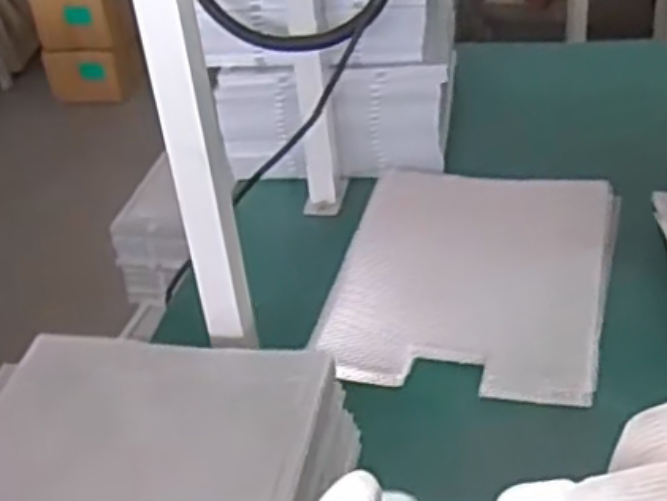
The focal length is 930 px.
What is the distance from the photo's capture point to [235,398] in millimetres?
684

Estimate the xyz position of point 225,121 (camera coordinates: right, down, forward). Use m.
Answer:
(-0.122, -0.147, 1.060)

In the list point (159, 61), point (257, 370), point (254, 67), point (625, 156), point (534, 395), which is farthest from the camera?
point (625, 156)

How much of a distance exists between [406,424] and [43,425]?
11.23 inches

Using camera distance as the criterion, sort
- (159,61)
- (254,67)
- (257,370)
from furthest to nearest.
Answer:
(254,67) > (257,370) > (159,61)

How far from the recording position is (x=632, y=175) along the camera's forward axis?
1.445m

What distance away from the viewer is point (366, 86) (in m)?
1.035

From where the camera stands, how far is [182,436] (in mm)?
666

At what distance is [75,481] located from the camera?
64.0 centimetres

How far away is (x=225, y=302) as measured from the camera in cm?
73.9

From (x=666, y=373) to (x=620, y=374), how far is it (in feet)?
0.123

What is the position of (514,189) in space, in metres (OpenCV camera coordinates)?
(0.201, -0.068, 1.025)

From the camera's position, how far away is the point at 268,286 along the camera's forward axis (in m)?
1.067

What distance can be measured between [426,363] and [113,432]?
28.3 centimetres

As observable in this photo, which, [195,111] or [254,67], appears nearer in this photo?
[195,111]

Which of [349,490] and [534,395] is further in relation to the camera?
[534,395]

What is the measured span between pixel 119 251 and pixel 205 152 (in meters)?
0.942

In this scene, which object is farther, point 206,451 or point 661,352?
point 661,352

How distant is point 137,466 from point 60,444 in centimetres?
5.8

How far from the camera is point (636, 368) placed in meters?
0.787

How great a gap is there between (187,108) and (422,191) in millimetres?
429

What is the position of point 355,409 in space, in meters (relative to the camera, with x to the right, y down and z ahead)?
(0.019, 0.135, 0.787)

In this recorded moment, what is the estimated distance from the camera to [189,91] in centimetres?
63.8
